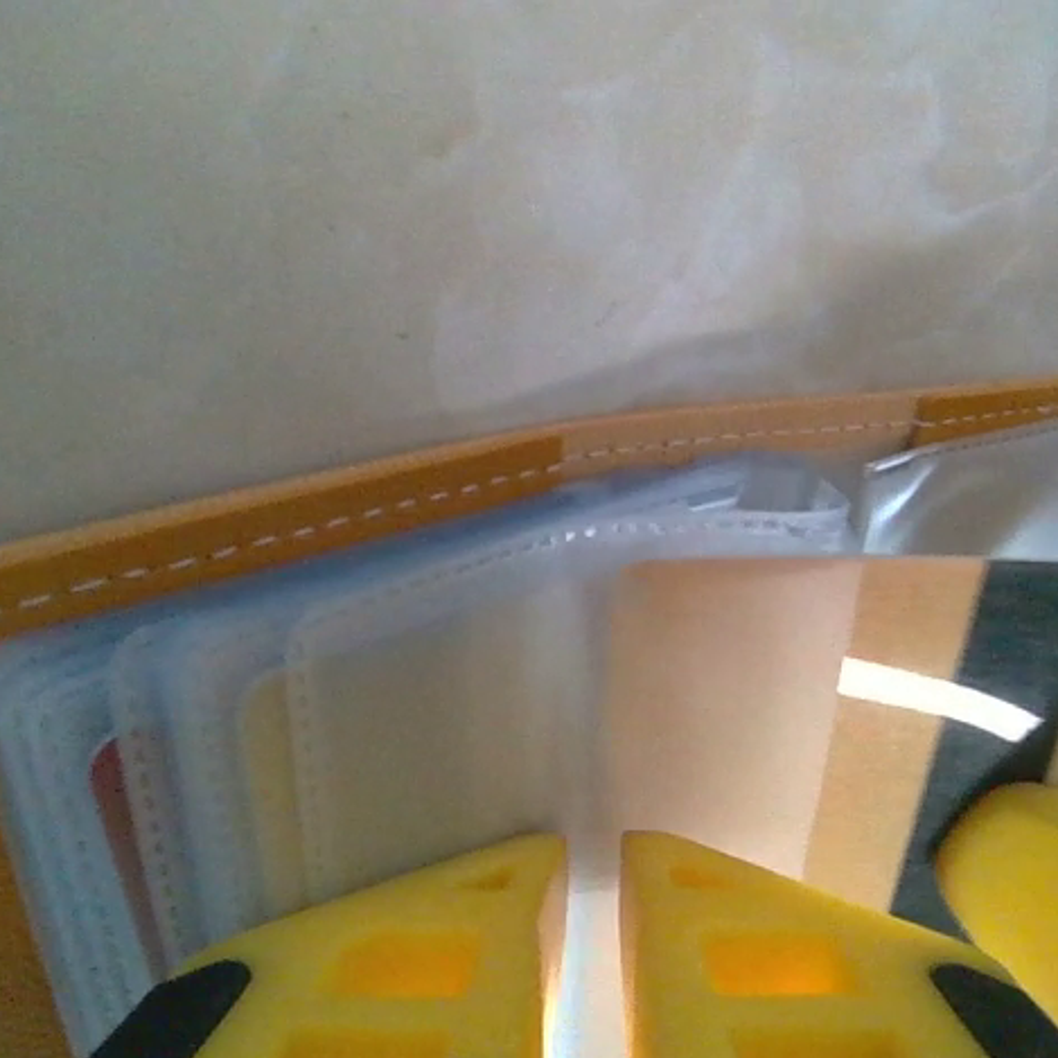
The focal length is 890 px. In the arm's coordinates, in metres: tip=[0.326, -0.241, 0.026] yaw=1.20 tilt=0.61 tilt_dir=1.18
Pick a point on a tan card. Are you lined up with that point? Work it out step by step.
Tan card: at (887, 677)
Spot straight below the gripper: (584, 871)
Offset right in the image ≈ 0.027 m
Offset up in the image ≈ 0.022 m
Image right, in the arm's axes = (cos(yaw), sin(yaw)) = (cos(1.20), sin(1.20)) = (0.362, 0.932)
Image up, in the arm's axes = (-sin(yaw), cos(yaw)) = (-0.932, 0.362)
Move = offset right × image right + offset up × image up = 0.027 × (0.362, 0.932) + 0.022 × (-0.932, 0.362) = (-0.011, 0.033) m
Target = tip + move = (0.326, -0.241) + (-0.011, 0.033) = (0.315, -0.208) m
Length of the move = √((-0.011)² + 0.033²) = 0.035 m
Lined up (within 0.02 m)? 0.035 ≥ 0.02, so no
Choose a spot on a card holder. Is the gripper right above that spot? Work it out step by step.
Card holder: at (210, 542)
Spot straight below the gripper: (584, 871)
Offset right in the image ≈ -0.029 m
Offset up in the image ≈ 0.044 m
Image right, in the arm's axes = (cos(yaw), sin(yaw)) = (cos(1.20), sin(1.20)) = (0.362, 0.932)
Image up, in the arm's axes = (-sin(yaw), cos(yaw)) = (-0.932, 0.362)
Move = offset right × image right + offset up × image up = -0.029 × (0.362, 0.932) + 0.044 × (-0.932, 0.362) = (-0.052, -0.011) m
Target = tip + move = (0.326, -0.241) + (-0.052, -0.011) = (0.274, -0.252) m
Length of the move = √((-0.052)² + (-0.011)²) = 0.053 m
Lined up (within 0.02 m)? 0.053 ≥ 0.02, so no
